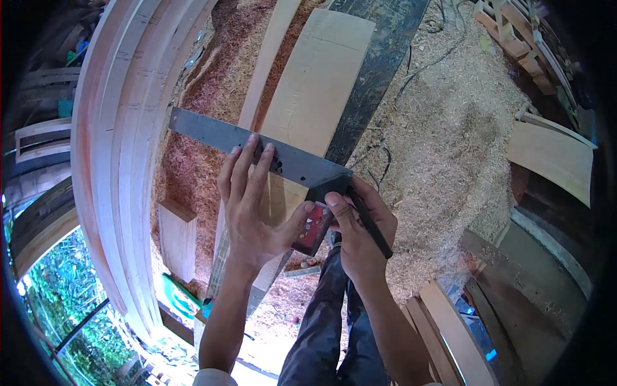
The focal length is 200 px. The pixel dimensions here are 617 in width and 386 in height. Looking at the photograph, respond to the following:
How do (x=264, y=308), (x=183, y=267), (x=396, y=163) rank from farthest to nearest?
(x=264, y=308)
(x=183, y=267)
(x=396, y=163)

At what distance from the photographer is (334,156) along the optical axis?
0.26 m

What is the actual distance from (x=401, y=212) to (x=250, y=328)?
148.0 cm

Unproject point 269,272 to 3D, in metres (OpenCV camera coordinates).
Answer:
(-0.055, 0.124, 0.293)

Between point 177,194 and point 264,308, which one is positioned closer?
point 177,194

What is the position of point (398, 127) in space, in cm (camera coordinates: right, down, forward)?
(38.2, -26.7, 70.5)

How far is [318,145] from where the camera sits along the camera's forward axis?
0.22 metres

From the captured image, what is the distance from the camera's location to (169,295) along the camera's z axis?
1.27m

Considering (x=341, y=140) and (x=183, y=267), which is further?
(x=183, y=267)

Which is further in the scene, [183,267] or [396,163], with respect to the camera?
[183,267]

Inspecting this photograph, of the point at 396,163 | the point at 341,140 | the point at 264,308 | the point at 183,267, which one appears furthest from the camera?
the point at 264,308

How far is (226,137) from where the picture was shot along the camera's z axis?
0.804 ft

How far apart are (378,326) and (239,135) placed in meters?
0.31

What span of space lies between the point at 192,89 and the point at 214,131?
2.178ft

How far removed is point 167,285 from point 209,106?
1.43 metres

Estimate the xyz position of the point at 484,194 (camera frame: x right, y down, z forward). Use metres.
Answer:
(0.864, 0.004, 0.648)

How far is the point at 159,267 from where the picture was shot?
4.801 feet

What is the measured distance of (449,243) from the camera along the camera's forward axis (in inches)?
29.68

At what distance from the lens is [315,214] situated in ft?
0.80

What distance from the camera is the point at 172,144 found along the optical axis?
2.362 feet

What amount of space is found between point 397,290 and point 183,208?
3.798 feet

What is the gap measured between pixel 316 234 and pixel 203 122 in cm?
22.5

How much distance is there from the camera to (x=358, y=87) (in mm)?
227
